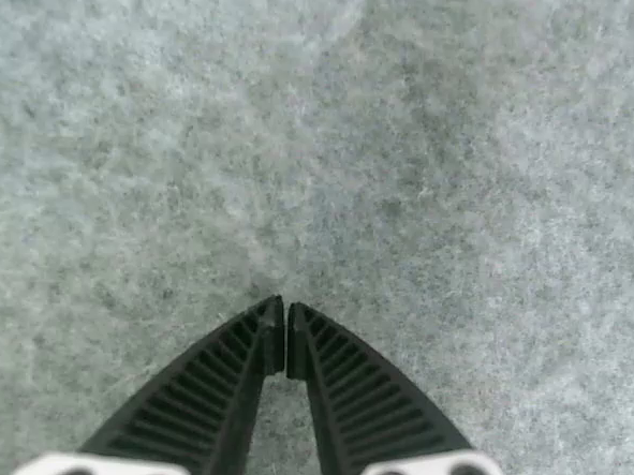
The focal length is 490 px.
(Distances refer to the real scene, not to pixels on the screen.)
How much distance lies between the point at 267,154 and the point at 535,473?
0.124m

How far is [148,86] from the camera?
12.3 centimetres

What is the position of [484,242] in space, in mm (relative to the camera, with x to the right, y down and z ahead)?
(50, 2, 147)

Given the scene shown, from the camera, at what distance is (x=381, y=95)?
13.8 cm

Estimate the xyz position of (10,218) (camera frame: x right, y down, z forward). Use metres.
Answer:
(-0.073, -0.005, 0.115)

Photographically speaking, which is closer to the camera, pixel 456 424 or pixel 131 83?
pixel 131 83

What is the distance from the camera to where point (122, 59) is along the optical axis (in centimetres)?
12.2

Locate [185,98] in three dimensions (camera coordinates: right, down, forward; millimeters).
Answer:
(-34, -36, 125)

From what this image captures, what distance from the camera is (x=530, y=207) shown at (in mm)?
151

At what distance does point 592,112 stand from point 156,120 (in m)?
0.133

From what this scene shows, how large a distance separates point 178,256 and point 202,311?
0.051 feet

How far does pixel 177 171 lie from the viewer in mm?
124

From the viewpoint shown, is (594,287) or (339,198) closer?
(339,198)

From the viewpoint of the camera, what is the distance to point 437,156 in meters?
0.143

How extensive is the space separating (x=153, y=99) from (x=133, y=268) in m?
0.043

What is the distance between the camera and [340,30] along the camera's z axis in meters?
0.135

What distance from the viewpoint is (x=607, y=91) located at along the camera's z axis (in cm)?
15.8

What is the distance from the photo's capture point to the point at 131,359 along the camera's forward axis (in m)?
0.122

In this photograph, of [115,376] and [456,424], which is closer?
[115,376]

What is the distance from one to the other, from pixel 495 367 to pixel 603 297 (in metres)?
0.044

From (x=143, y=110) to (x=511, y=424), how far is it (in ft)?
0.449
